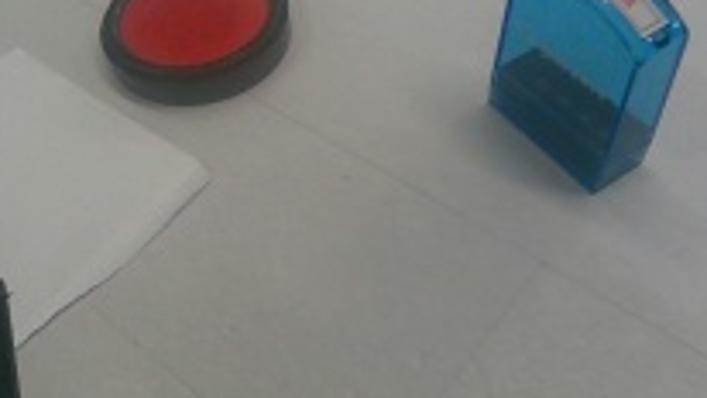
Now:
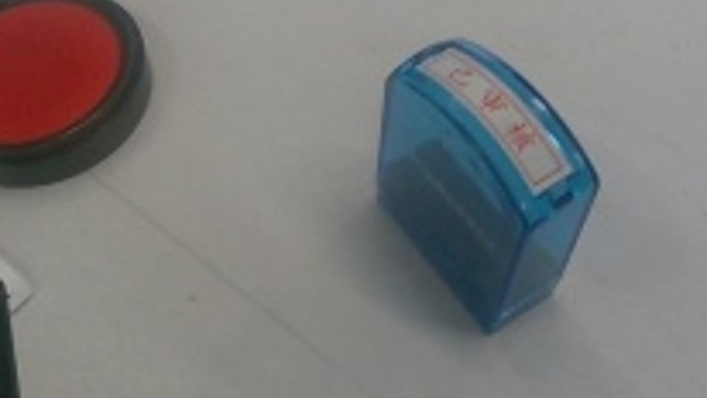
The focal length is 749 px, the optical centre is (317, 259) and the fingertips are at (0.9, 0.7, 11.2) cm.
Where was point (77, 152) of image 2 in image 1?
[239, 73]
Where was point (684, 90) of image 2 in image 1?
out of view
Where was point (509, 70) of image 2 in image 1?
out of view
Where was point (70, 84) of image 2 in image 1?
[229, 24]
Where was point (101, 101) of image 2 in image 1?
[256, 36]
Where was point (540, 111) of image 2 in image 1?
out of view
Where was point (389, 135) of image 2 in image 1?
[509, 32]
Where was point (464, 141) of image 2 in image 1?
[584, 5]
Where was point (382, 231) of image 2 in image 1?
[495, 126]
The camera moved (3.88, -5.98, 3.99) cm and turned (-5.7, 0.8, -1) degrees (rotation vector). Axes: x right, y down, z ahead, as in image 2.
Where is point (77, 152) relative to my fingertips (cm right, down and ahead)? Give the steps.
Same point in image 1: (239, 73)
Lens distortion: small
Corrected for the turn = (239, 73) rotated by (5.7, -0.8, 1) degrees = (230, -10)
Parallax in y = -10 - 152 = -162 px
Pixels from centre = -10 - 259 = -269 px
Depth = (focal length * move down - pixels from centre * move ahead) / parallax = (749 * (-5.98) - (-269) * 3.99) / (-162) = (-4479.02 - (-1073.31)) / (-162) = -3405.71 / (-162) = 21.0 cm
Right of the camera = (x - centre x) * depth / focal length = (77 - 317) * 21.0 / 749 = -6.7 cm
Down from the camera = (y - centre y) * depth / focal length = (152 - 259) * 21.0 / 749 = -3.0 cm
From the fingertips = (right, down, depth) - fingertips = (-6.7, -3.0, 21.0) - (0.9, 0.7, 11.2) = (-7.6, -3.7, 9.8) cm
Between the fingers? no
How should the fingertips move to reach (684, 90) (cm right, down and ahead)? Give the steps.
Same point in image 1: out of view, so can't triangulate
Estimated depth ~ 21.6 cm
Right of the camera = (x - centre x) * depth / focal length = (684 - 317) * 21.6 / 749 = 10.6 cm
Down from the camera = (y - centre y) * depth / focal length = (90 - 259) * 21.6 / 749 = -4.9 cm
From the fingertips = (right, down, depth) - fingertips = (10.6, -4.9, 21.6) - (0.9, 0.7, 11.2) = (9.7, -5.6, 10.4) cm
Between the fingers? no
